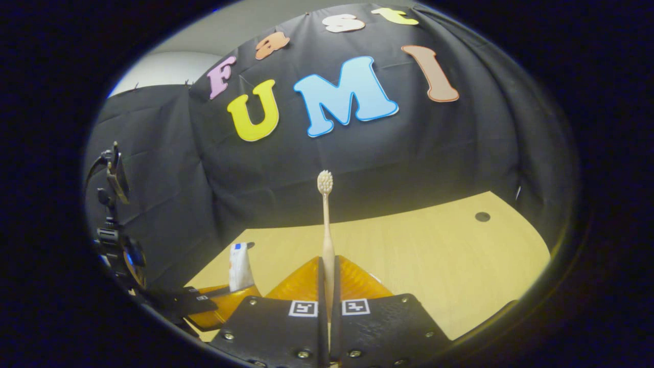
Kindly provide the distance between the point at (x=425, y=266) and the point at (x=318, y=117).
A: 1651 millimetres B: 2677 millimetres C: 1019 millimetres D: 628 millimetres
D: 628 millimetres
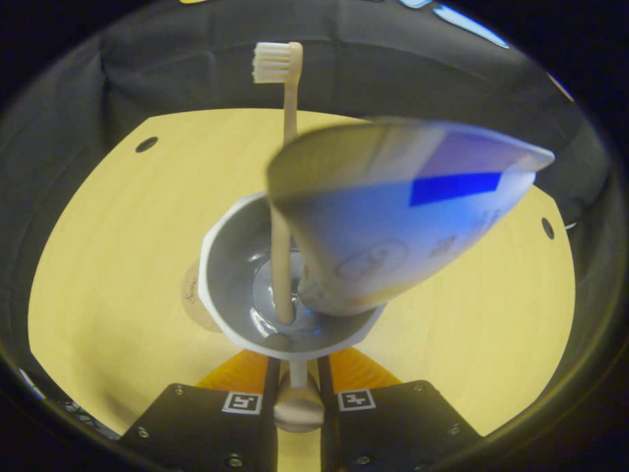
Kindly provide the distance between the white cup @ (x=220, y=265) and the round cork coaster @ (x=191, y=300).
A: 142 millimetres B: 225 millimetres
A: 142 millimetres
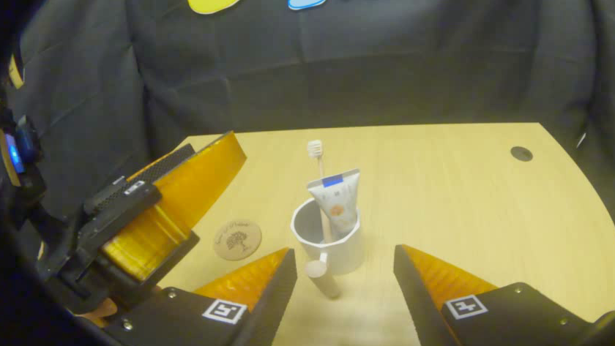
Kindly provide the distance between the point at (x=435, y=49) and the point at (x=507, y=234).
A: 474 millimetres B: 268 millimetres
A: 474 millimetres
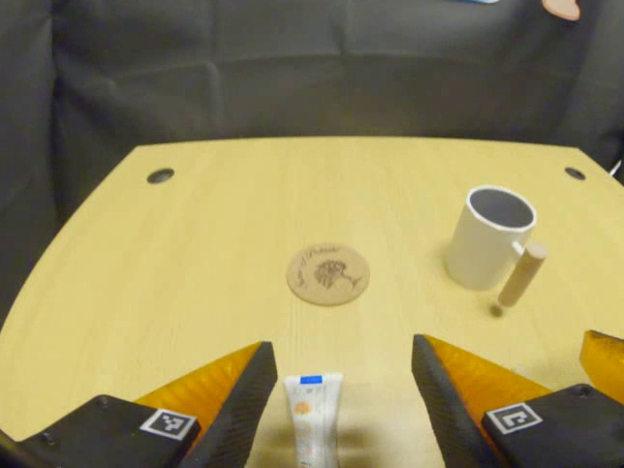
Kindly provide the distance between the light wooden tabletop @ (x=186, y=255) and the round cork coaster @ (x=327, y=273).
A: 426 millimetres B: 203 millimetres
B: 203 millimetres
